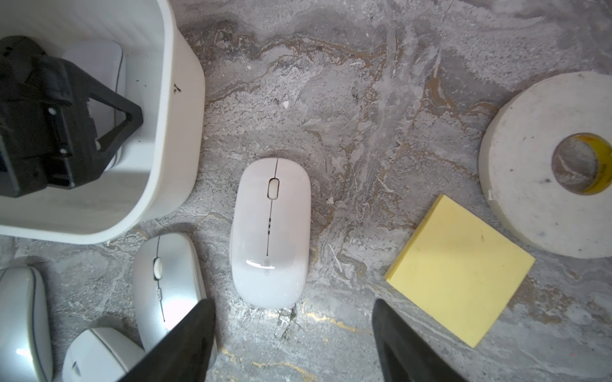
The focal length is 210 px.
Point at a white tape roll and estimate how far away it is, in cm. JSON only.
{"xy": [546, 165], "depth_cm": 15.5}
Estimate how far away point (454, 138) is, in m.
0.171
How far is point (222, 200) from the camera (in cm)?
19.0
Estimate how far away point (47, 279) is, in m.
0.205
